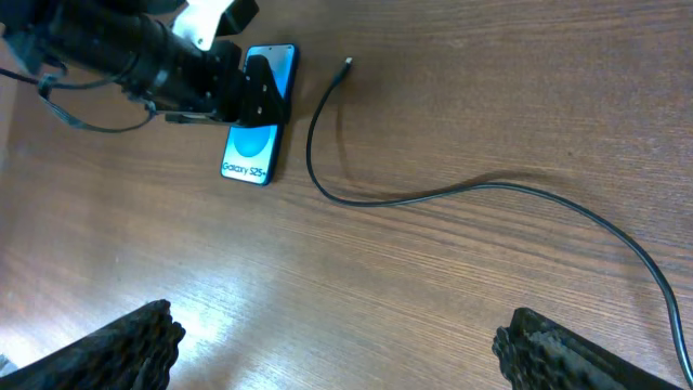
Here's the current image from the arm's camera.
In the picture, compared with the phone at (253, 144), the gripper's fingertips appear lower.
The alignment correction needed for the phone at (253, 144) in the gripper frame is 4.0 in to the left and 1.6 in down.
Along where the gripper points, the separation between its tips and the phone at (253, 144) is 12.1 in.
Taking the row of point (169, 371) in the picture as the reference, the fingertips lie above it.
